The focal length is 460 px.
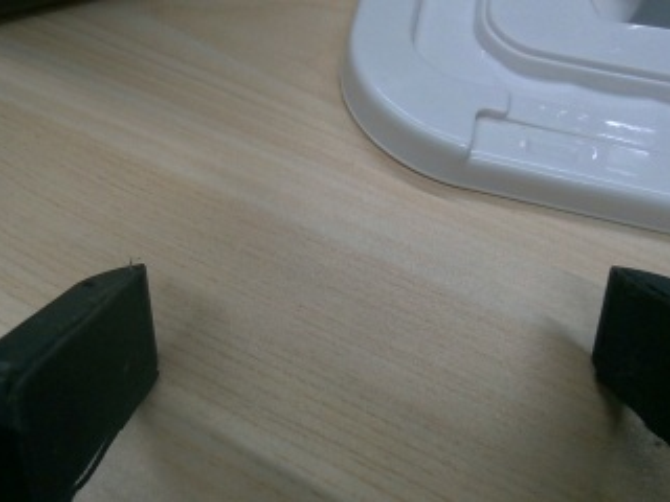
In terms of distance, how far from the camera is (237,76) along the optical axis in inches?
5.41

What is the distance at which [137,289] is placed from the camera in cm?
7.4

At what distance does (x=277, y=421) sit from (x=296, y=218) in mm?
49

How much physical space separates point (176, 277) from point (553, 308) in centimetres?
8.8

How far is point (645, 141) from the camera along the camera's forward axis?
0.116 meters

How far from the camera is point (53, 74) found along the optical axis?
138mm

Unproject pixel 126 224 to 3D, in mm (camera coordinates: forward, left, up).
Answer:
(115, 53, 7)

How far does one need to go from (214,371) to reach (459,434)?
5.3 cm

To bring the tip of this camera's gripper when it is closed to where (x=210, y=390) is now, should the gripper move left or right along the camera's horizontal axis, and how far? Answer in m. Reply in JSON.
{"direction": "left", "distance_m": 0.035}

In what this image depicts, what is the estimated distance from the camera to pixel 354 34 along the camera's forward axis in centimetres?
12.9

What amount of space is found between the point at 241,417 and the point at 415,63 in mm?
99

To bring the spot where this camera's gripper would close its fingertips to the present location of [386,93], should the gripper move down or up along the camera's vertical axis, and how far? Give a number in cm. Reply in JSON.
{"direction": "up", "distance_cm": 4.8}

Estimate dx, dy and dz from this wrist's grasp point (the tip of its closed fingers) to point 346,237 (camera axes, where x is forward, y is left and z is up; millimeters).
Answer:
(0, 5, 10)

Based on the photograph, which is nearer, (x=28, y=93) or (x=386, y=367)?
(x=386, y=367)

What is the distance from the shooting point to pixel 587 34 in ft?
0.416

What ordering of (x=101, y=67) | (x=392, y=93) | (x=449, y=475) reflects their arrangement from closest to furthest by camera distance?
(x=449, y=475) → (x=392, y=93) → (x=101, y=67)

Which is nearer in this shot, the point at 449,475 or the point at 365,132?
the point at 449,475

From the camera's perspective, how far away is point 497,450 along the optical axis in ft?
0.297

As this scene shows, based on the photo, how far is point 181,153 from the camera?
0.408ft

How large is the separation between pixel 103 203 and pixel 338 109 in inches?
2.71

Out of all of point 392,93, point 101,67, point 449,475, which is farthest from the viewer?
point 101,67

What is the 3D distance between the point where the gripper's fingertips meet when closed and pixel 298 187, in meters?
0.030

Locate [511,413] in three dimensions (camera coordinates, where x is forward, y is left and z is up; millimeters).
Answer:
(94, -37, -34)

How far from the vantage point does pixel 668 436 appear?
2.78 inches

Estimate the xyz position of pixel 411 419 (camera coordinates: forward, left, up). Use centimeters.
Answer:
(9.3, -1.6, -3.5)
